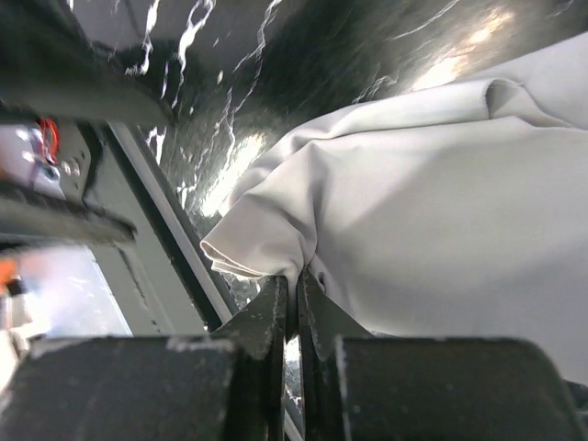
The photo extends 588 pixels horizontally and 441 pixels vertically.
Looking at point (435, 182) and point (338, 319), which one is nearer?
point (338, 319)

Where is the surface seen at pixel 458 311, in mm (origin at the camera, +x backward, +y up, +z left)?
(-116, -28, -52)

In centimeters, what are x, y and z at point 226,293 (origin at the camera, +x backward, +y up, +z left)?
(-22.0, -4.2, 4.4)

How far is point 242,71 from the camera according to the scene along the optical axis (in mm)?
159

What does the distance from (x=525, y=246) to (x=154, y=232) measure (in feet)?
0.725

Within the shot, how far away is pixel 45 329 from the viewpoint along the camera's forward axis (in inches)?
22.58

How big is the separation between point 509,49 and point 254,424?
0.106 metres

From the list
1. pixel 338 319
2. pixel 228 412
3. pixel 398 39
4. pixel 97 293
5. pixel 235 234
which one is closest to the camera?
pixel 228 412

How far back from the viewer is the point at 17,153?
40.5cm

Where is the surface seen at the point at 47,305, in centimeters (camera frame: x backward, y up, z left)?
(-52.2, -11.9, 36.7)

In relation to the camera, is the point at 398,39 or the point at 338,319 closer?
the point at 338,319

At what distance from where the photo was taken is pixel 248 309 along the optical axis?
95mm

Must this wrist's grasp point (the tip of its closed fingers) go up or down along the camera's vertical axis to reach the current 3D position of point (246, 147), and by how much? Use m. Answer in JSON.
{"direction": "up", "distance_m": 0.056}

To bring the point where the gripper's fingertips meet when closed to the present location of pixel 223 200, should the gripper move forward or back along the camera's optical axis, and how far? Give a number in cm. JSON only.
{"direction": "forward", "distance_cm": 4.1}

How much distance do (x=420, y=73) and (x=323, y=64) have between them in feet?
0.122

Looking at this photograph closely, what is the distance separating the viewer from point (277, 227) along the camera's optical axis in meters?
0.137

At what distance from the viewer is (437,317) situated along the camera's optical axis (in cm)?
12.1

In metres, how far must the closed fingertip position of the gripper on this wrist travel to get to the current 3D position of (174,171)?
0.110

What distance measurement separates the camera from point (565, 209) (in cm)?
9.3

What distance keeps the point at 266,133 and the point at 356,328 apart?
0.102 metres

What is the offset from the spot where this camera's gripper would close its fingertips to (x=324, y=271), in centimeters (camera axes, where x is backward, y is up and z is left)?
(1.0, 0.1, -1.2)

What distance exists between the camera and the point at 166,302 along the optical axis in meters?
0.260

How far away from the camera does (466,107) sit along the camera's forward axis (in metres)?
0.100

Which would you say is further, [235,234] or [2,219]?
[235,234]

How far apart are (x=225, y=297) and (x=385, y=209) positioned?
13.3 centimetres

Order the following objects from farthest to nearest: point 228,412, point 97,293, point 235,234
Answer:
point 97,293 → point 235,234 → point 228,412

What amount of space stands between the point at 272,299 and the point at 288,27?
0.341 feet
